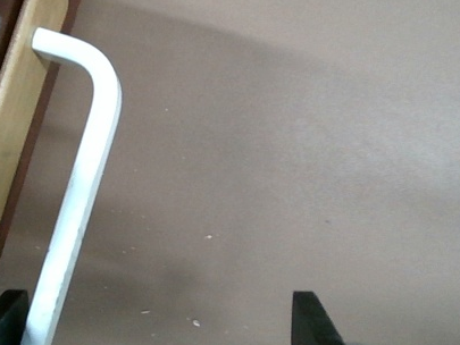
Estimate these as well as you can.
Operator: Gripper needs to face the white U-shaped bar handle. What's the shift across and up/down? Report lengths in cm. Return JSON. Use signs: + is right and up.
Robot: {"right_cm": -2.8, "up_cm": 9.4}
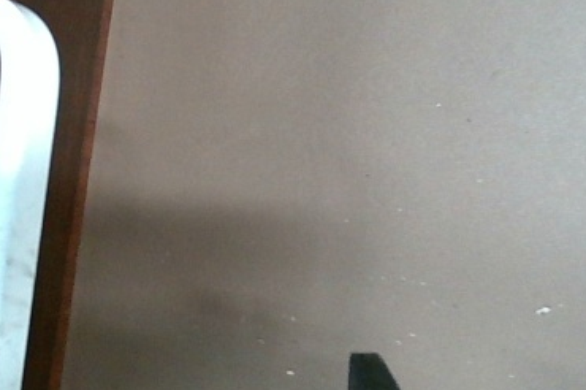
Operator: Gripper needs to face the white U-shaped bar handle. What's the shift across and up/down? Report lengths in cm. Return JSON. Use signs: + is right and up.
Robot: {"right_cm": -2.6, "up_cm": 8.3}
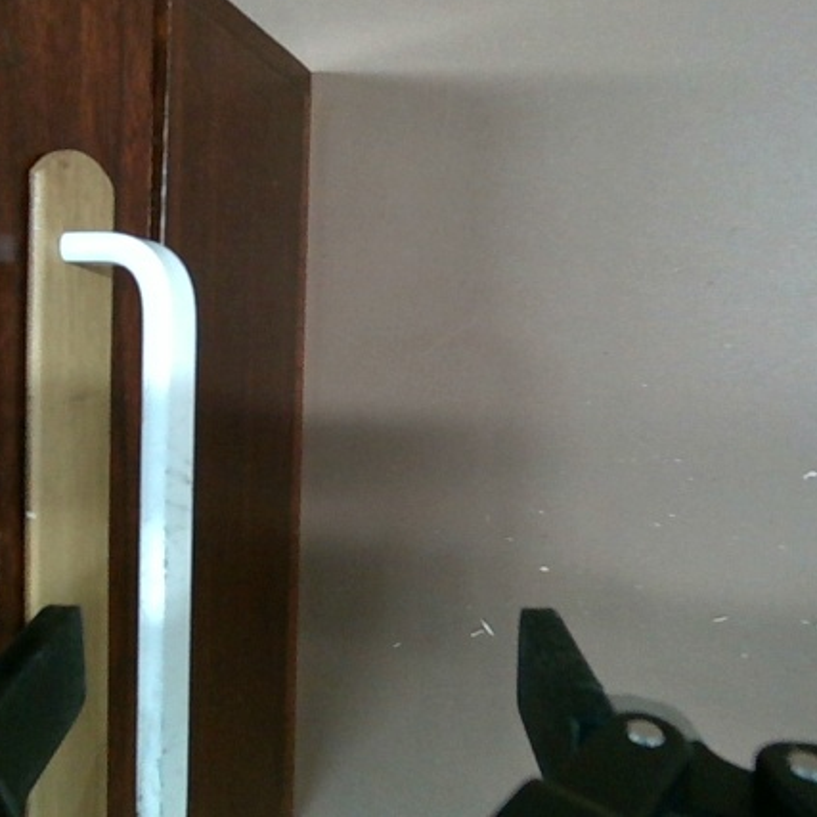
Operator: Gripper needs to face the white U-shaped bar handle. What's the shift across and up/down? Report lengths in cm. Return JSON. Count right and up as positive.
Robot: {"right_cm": -3.3, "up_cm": 8.1}
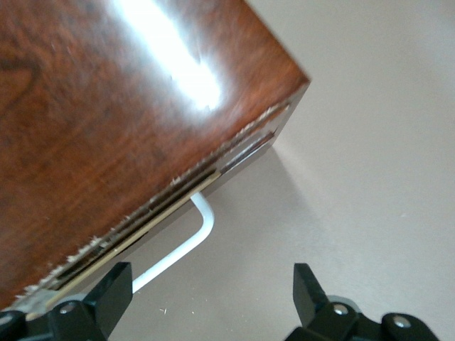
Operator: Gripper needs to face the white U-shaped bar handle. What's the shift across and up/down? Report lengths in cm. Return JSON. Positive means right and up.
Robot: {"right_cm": -1.3, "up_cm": 4.1}
